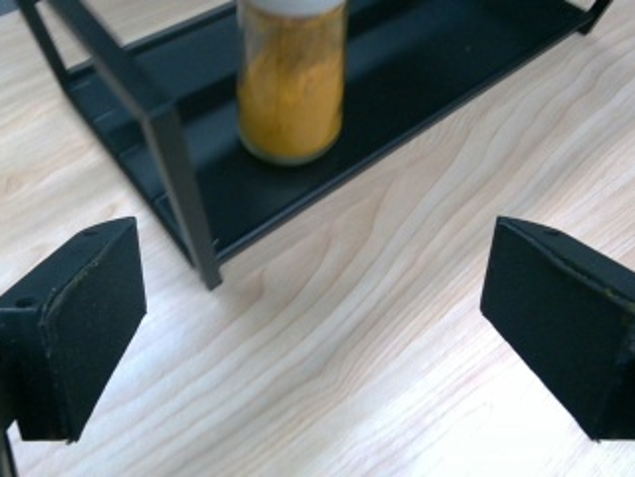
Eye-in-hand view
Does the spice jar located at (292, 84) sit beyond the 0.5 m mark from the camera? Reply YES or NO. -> NO
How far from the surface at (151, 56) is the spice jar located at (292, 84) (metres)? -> roughly 0.174 m
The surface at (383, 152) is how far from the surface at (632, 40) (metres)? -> roughly 0.264 m
